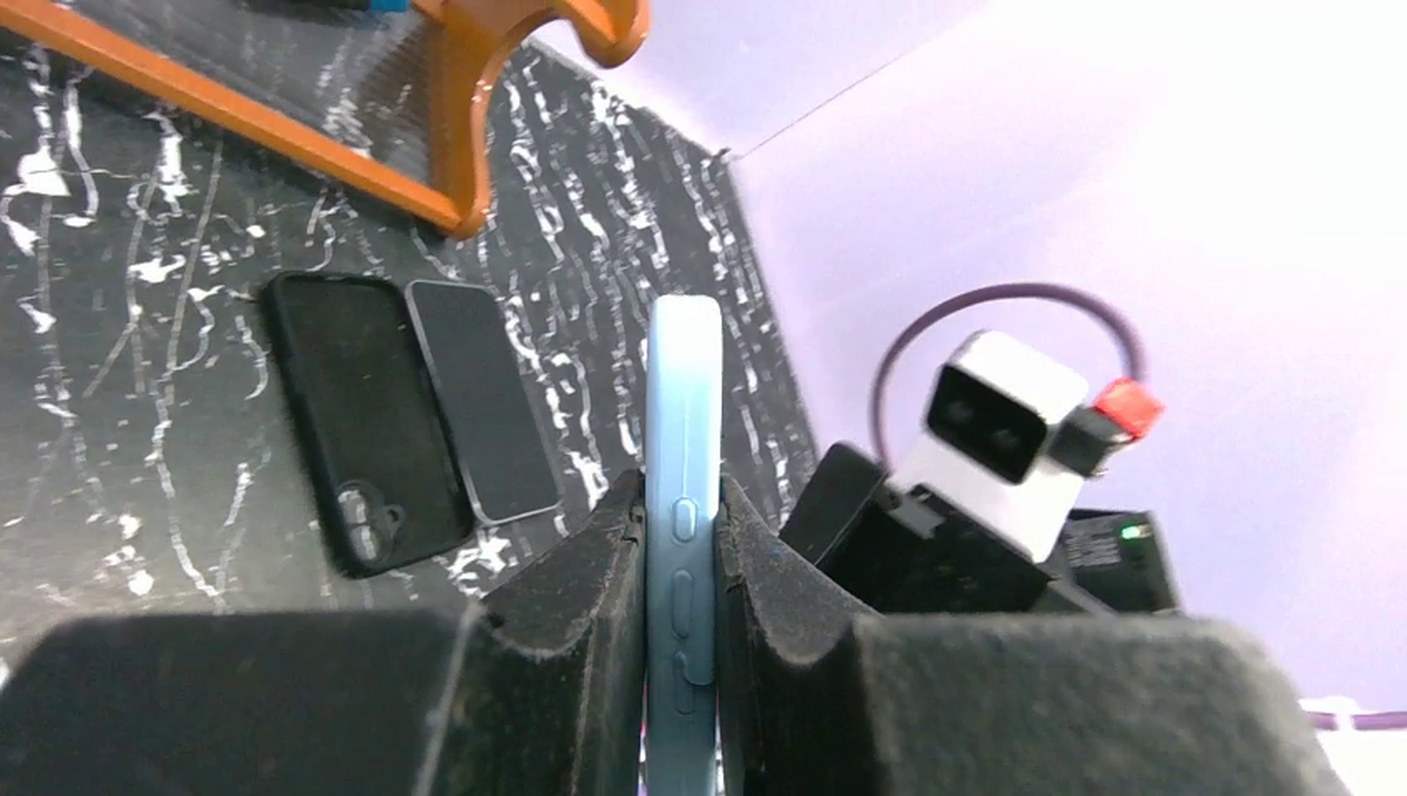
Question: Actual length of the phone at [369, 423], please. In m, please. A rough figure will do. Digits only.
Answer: 0.15

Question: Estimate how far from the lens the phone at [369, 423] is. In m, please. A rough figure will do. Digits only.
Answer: 0.36

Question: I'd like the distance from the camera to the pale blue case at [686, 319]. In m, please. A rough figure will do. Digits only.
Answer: 0.12

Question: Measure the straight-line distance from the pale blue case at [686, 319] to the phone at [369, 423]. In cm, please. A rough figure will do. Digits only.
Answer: 29

